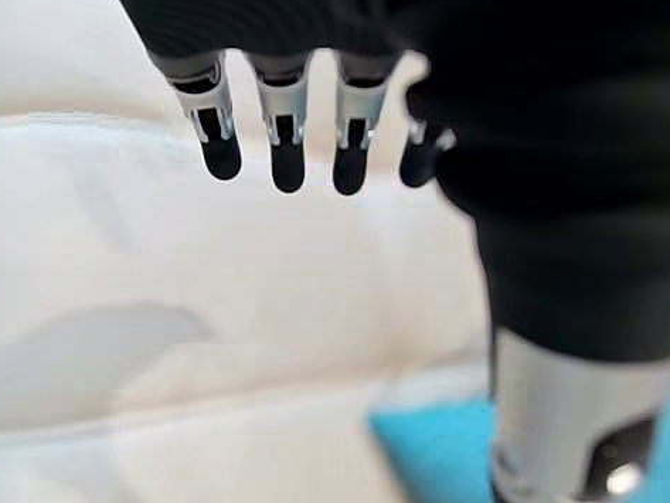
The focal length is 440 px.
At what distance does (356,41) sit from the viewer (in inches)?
3.42

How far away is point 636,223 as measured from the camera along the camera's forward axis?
4.9 cm

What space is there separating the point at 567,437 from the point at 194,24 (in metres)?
0.097

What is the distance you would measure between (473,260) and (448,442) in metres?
0.137

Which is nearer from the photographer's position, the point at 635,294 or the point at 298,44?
the point at 635,294

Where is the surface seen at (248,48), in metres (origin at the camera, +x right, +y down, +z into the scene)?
(-0.017, -0.040, 0.089)

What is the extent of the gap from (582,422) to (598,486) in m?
0.016

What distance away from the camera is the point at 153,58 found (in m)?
0.113

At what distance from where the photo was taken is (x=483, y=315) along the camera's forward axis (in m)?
0.333

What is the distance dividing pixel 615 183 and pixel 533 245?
0.039 feet

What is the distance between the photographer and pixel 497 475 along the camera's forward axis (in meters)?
0.087

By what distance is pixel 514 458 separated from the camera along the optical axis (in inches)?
3.16

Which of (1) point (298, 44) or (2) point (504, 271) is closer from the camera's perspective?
(2) point (504, 271)

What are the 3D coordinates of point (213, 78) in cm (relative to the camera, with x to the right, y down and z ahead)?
(-3.5, -4.9, 12.9)

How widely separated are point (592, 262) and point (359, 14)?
0.046m

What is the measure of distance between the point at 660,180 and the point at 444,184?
0.028 metres

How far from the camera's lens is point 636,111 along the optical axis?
0.044 m

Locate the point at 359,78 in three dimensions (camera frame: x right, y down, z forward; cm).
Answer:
(0.7, -5.2, 13.3)

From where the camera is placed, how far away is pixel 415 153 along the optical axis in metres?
0.157

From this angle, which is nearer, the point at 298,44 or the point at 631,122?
the point at 631,122

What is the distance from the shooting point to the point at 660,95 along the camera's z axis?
0.141 feet
